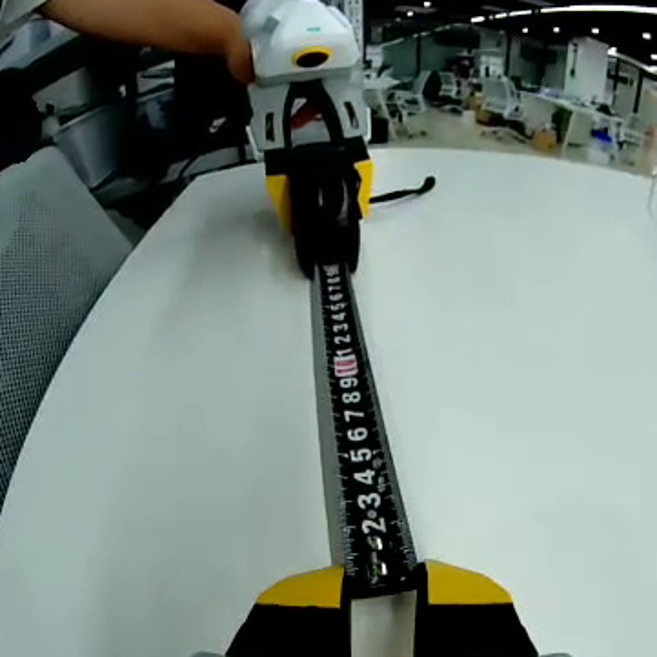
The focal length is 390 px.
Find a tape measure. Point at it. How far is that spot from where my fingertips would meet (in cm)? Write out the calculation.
Where the fingertips would meet: at (397, 549), depth ≈ 12.5 cm
Tape measure: at (377, 548), depth ≈ 12.0 cm
Forward = object depth - fingertip depth = 12.0 - 12.5 = -0.5 cm
Right of the fingertips ≈ -0.7 cm
Down from the fingertips ≈ -0.3 cm
Distance = √(forward² + right² + down²) = √((-0.5)² + (-0.7)² + (-0.3)²) = 0.9 cm
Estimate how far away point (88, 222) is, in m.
0.272
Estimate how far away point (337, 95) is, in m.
0.240
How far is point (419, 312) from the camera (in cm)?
23.1
